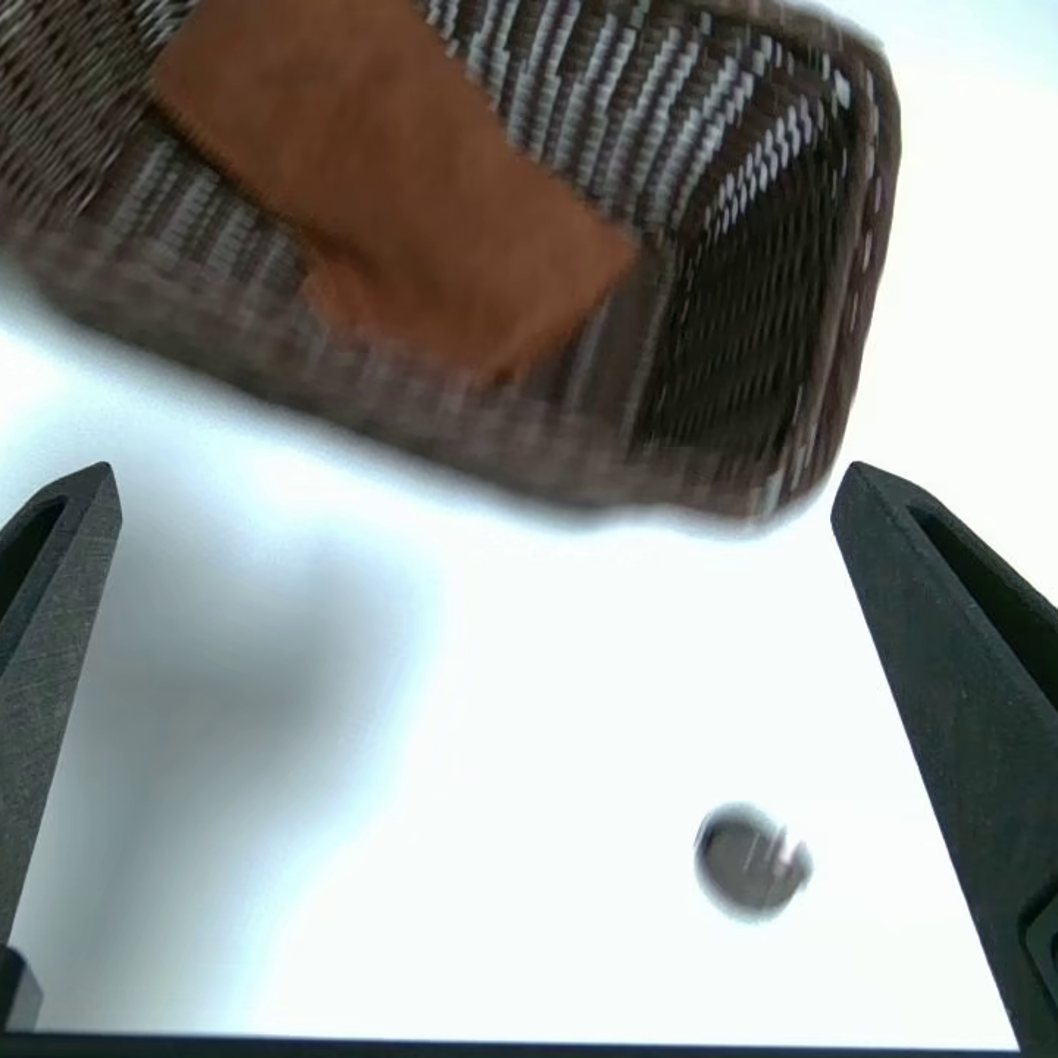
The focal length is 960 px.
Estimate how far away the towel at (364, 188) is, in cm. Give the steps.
Physical size ~ 8.9 cm
Endpoints: (301, 247), (479, 84)
Size in pixels = sqrt((479 - 301)**2 + (247 - 84)**2) = 241 px
Depth = focal length * physical size / size in pixels = 960 * 8.9 / 241 = 35.5 cm
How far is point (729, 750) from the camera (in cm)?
34.6
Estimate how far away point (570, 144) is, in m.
0.39
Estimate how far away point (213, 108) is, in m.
0.37
